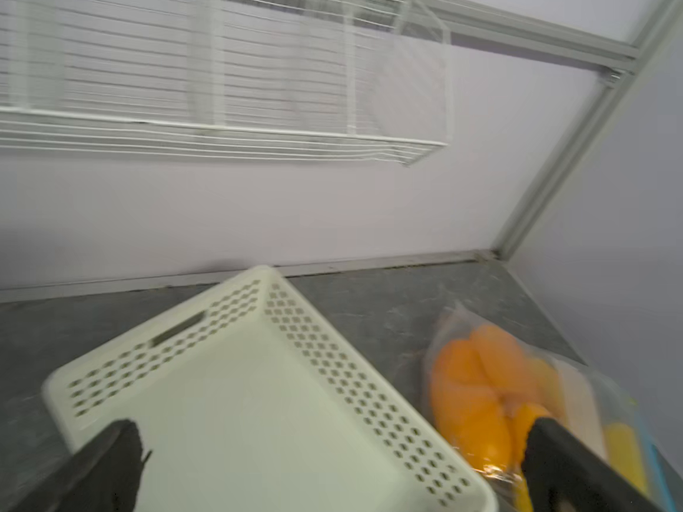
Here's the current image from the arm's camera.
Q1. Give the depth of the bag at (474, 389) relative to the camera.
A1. 49.4 cm

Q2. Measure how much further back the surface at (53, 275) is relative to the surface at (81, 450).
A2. 41.6 cm

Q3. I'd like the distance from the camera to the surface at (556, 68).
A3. 61.3 cm

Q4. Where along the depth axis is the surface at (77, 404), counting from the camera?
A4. 36.9 cm

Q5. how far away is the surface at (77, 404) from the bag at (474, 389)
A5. 42.1 cm

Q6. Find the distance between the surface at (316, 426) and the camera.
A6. 47.1 cm

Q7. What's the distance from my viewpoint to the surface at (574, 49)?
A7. 56.0 cm

